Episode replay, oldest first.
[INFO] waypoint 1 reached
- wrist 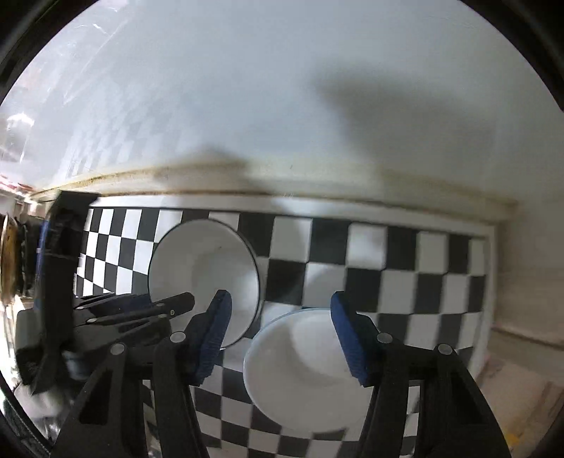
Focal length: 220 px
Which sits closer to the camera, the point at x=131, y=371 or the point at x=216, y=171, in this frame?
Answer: The point at x=131, y=371.
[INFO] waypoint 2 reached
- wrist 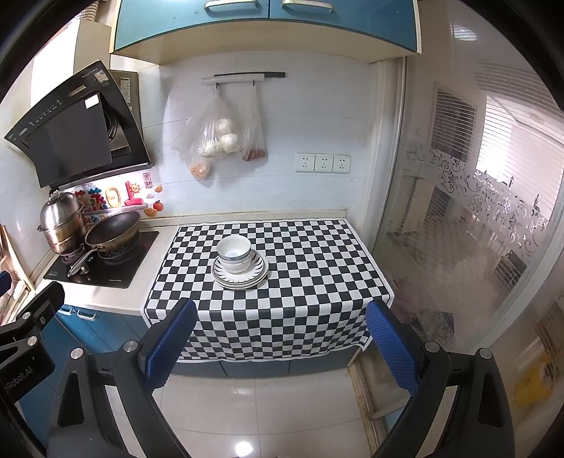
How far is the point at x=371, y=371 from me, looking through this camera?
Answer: About 1002 mm.
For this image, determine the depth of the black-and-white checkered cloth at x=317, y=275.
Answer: About 815 mm.
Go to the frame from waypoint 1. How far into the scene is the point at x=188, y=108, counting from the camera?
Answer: About 115 mm.
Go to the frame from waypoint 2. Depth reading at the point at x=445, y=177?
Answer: About 539 mm.
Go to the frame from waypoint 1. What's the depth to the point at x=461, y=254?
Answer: About 196 mm.
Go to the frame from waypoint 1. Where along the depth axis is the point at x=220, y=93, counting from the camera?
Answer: About 103 mm.
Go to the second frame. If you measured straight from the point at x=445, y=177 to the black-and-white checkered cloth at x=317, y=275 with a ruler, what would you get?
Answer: About 590 mm.
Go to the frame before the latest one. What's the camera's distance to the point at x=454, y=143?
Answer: About 103 mm.
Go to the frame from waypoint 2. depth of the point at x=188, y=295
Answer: About 703 mm.
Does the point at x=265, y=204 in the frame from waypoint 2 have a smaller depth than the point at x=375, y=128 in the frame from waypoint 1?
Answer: No.
